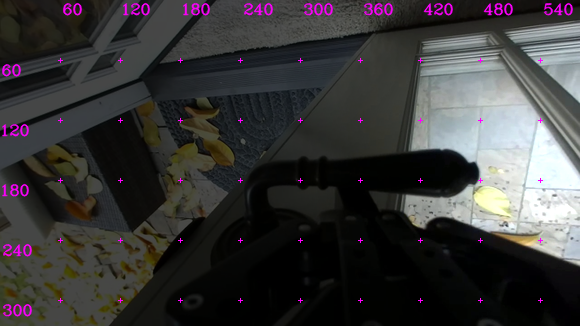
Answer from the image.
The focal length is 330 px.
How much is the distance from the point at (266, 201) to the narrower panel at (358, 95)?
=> 32 cm
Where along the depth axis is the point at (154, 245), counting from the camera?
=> 235 cm
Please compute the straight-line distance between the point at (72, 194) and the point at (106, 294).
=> 178 cm
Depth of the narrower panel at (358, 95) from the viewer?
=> 46 cm
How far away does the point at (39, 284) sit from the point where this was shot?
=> 353 cm
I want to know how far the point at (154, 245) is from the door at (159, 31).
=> 172 cm
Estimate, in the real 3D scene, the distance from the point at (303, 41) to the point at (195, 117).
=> 64 cm
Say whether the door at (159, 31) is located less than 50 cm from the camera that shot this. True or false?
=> False
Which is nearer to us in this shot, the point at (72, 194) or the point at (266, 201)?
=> The point at (266, 201)
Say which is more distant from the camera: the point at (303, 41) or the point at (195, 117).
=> The point at (195, 117)
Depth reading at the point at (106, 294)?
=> 309 cm
